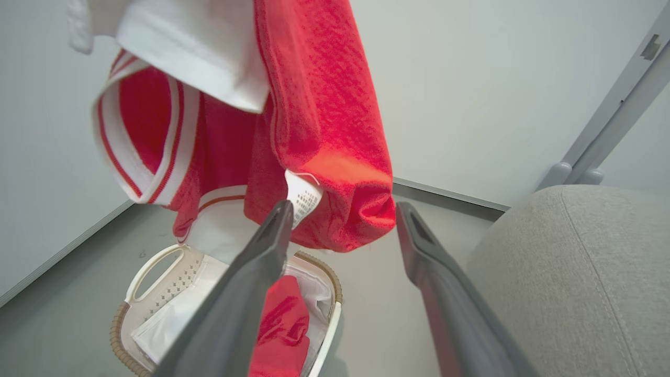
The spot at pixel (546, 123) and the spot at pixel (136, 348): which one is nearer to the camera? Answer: the spot at pixel (136, 348)
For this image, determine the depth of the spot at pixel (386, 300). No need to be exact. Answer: ~54 centimetres
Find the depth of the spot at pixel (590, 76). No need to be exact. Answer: ~46 centimetres
